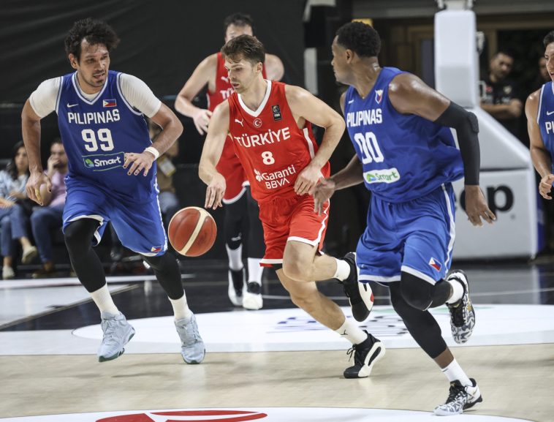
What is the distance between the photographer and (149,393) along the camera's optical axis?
880cm

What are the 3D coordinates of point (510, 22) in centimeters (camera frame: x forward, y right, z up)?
(2634, 322, 260)

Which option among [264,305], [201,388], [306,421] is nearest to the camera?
[306,421]

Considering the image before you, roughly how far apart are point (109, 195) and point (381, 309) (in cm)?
386

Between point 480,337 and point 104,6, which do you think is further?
point 104,6

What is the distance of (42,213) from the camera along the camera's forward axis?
20.8 meters

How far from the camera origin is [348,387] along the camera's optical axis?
8766 millimetres

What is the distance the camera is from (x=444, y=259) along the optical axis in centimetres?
800

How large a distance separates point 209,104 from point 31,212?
6.97m

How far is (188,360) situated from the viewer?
10.2m

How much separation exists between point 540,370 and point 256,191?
2.13 metres

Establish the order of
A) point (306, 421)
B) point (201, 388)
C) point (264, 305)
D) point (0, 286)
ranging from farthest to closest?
point (0, 286) > point (264, 305) > point (201, 388) > point (306, 421)

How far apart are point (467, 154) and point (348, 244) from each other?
15.0 meters

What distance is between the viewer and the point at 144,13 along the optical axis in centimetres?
2161

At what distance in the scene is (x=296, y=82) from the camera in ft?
68.4

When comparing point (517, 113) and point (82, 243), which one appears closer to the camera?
point (82, 243)

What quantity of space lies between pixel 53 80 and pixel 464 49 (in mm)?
9626

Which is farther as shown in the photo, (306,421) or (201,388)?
(201,388)

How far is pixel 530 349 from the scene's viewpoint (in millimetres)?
10070

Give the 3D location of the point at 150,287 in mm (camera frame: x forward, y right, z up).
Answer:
(18234, -1211, -726)

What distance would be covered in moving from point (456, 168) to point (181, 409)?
5.14 feet

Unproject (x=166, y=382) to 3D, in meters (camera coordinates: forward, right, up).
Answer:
(9.33, -0.54, -0.84)

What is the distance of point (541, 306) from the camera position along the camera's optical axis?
13.4 m
